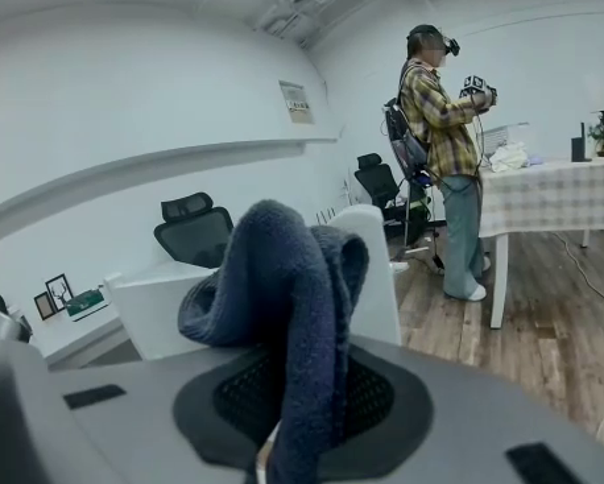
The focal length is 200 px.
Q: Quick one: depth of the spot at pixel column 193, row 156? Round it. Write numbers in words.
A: One hundred forty-three centimetres.
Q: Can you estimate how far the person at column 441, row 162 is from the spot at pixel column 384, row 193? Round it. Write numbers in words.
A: One hundred thirty-one centimetres.
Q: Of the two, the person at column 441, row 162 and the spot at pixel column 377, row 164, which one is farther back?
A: The spot at pixel column 377, row 164.
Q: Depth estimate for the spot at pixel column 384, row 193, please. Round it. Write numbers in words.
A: Two hundred nine centimetres.
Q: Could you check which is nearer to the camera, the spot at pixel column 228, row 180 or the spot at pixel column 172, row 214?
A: The spot at pixel column 172, row 214.
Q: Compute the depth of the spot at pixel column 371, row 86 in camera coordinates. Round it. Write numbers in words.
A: One hundred ninety-nine centimetres.
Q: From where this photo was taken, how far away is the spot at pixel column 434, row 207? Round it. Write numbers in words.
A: Two hundred fourteen centimetres.
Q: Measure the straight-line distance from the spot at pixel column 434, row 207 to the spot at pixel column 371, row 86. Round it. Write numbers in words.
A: One hundred seventy centimetres.
